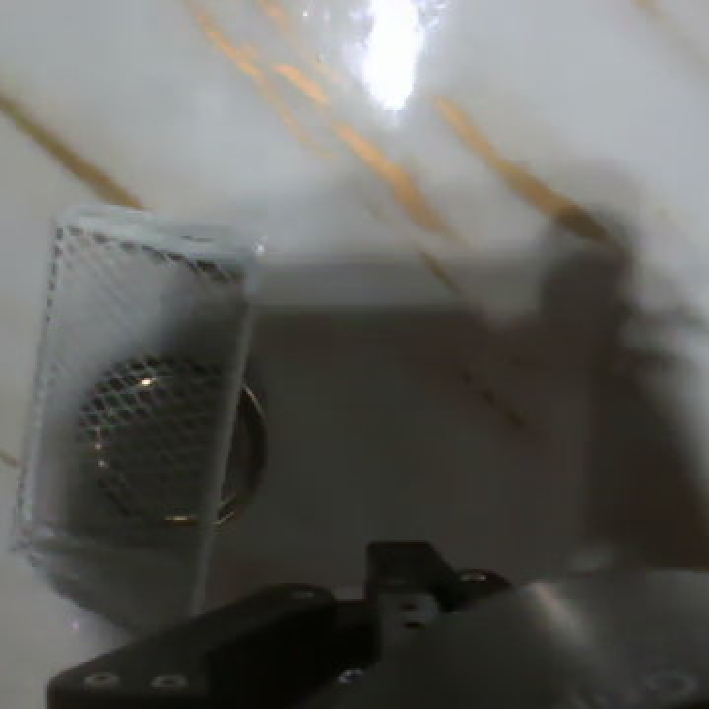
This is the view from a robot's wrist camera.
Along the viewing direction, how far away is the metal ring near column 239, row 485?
Approximately 29.9 cm
